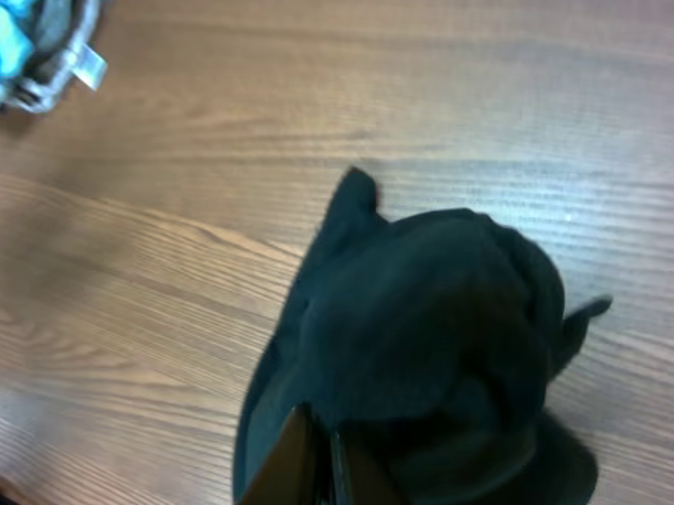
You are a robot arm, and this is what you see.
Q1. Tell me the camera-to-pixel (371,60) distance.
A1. 46.4 cm

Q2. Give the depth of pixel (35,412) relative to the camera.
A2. 56.2 cm

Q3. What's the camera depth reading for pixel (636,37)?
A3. 39.7 cm

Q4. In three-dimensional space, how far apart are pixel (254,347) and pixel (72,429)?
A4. 25.0 cm

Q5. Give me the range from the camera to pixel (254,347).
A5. 48.1 cm

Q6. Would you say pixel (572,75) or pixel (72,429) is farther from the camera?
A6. pixel (72,429)

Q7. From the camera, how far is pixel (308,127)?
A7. 48.0 cm

